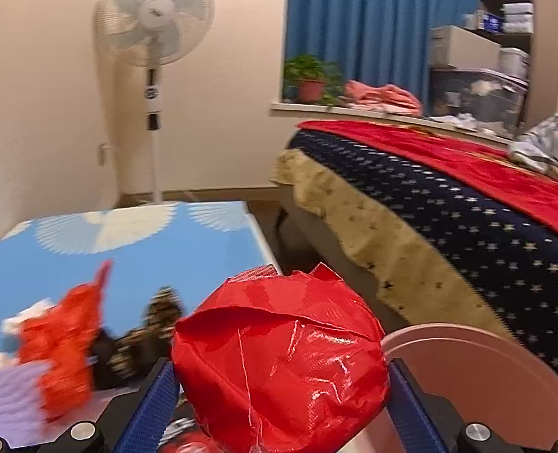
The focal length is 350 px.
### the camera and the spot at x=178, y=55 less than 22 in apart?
no

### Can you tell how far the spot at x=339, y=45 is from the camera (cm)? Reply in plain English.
The distance from the camera to the spot at x=339, y=45 is 213.3 cm.

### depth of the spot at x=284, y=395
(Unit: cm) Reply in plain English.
Relative to the camera, the spot at x=284, y=395 sits at a depth of 8.7 cm.

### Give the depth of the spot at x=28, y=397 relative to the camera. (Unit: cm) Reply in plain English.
Measured from the camera, the spot at x=28, y=397 is 14.0 cm away.

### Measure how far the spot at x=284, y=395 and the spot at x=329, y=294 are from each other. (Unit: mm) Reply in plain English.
Straight-line distance, the spot at x=284, y=395 to the spot at x=329, y=294: 43 mm.

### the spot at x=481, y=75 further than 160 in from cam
no

